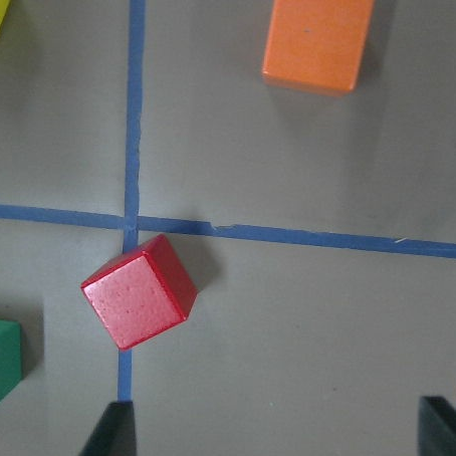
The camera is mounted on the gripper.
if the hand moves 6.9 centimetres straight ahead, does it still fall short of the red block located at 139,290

yep

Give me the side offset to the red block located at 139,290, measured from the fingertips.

left: 7.2 centimetres

